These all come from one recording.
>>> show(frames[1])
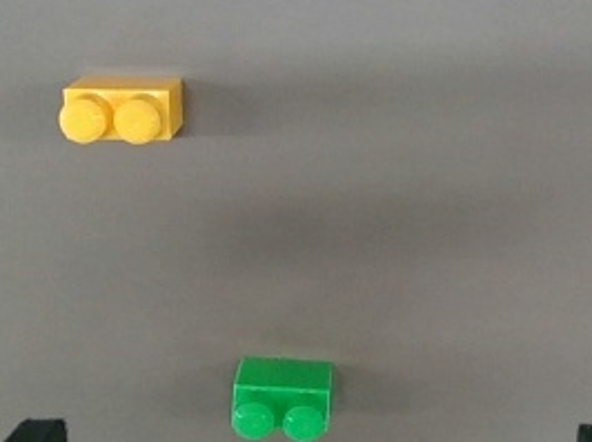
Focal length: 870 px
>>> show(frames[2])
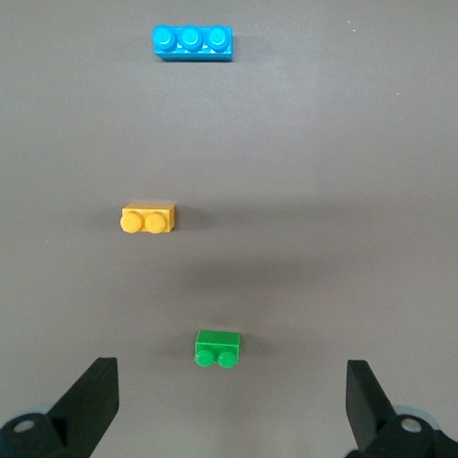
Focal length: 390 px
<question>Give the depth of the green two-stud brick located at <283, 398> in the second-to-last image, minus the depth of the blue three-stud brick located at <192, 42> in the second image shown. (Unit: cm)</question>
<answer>9.6</answer>
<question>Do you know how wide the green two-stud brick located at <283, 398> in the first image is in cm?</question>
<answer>6.5</answer>
